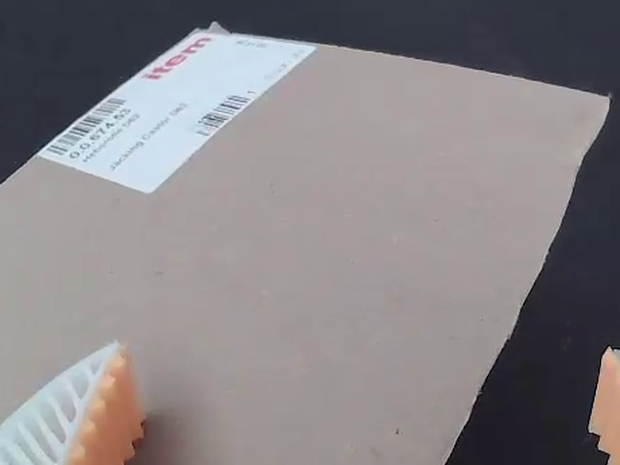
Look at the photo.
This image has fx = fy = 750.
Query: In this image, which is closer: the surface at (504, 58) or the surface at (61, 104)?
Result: surface at (61, 104)
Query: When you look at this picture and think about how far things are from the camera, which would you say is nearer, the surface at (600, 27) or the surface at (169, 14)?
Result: surface at (169, 14)
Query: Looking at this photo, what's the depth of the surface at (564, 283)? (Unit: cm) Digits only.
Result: 33.4
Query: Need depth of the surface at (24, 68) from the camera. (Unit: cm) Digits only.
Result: 30.9
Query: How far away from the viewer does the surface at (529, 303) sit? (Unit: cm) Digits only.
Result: 32.1
